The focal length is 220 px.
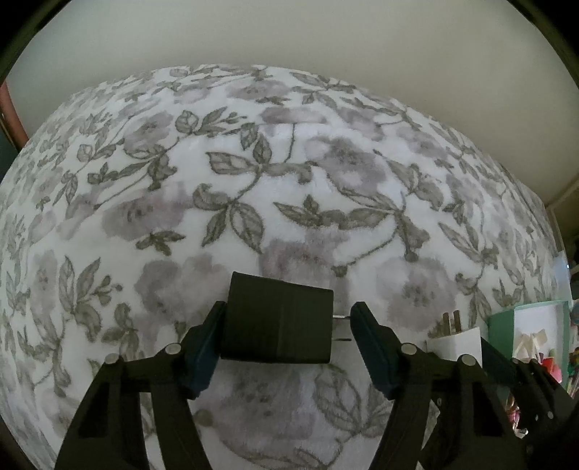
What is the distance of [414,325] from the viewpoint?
0.127 metres

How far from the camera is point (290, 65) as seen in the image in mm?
264

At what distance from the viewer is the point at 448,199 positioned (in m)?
0.173

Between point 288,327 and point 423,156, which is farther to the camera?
point 423,156

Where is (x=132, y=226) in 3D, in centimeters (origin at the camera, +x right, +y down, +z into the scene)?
(-11.4, -1.6, 13.3)

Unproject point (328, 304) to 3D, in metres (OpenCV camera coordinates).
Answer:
(0.019, 0.027, 0.105)

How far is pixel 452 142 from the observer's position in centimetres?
22.9

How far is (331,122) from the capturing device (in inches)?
7.85

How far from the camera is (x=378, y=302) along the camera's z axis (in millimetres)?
131

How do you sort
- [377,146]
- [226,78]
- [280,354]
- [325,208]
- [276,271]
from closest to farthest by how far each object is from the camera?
1. [280,354]
2. [276,271]
3. [325,208]
4. [377,146]
5. [226,78]

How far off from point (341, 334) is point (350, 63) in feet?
1.189

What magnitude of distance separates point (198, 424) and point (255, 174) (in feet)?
0.573

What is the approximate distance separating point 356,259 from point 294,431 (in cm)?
11.6

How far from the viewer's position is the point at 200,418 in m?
0.092

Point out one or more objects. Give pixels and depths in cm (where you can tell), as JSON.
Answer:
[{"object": "floral blanket", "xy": [253, 181], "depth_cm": 15.7}, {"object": "black charger", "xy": [277, 324], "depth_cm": 9.6}, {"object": "white charger", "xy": [453, 338], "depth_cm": 10.2}, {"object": "teal box", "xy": [501, 318]}]

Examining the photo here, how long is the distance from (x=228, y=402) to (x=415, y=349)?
10.0cm

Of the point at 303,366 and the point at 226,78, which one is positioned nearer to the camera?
the point at 303,366

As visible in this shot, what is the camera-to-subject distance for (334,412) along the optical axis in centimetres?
10.2
